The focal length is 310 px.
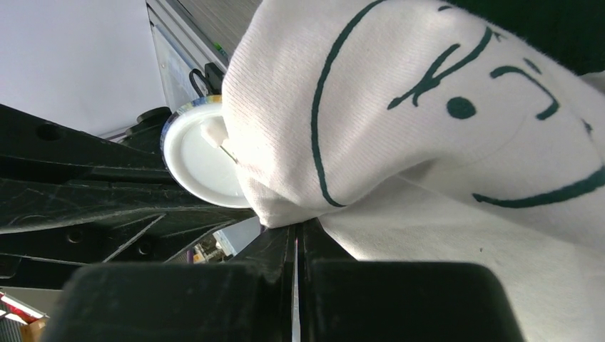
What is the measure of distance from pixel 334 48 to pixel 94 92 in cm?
61.0

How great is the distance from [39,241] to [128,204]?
4.7 cm

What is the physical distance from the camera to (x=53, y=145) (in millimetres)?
115

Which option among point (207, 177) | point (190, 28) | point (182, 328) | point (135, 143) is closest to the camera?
point (182, 328)

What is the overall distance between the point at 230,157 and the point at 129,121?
2.059ft

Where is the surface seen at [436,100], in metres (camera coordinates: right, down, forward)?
(0.032, -0.017, 0.073)

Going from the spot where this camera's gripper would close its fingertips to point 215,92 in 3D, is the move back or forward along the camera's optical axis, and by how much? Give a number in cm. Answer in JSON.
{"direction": "forward", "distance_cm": 24.1}

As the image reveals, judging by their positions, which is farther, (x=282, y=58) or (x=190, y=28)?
(x=190, y=28)

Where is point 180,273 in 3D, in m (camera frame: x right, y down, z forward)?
(-0.014, 0.011, 0.033)

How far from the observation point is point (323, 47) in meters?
0.08

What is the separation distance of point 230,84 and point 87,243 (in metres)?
0.10

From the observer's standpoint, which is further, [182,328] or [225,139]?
[225,139]

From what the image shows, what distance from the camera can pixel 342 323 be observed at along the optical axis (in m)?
0.03

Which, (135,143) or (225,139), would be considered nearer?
(225,139)

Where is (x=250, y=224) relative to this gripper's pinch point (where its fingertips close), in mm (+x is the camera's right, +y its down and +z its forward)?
(-92, 77, 397)

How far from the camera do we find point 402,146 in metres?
0.08

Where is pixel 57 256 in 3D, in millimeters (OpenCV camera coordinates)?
(-102, 35, 126)

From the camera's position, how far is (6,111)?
0.11 meters

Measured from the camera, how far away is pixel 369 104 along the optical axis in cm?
7.9

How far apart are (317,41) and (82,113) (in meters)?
0.63

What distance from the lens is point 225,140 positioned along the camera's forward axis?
10.0 cm

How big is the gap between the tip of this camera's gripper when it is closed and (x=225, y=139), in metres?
0.06

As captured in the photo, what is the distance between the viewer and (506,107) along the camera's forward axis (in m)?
0.07

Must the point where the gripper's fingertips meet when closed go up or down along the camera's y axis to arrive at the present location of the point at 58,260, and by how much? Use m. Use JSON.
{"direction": "down", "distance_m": 0.020}

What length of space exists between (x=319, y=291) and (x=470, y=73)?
0.217 feet

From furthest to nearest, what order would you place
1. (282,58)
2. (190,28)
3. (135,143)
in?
(190,28), (135,143), (282,58)

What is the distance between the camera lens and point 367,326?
0.099 ft
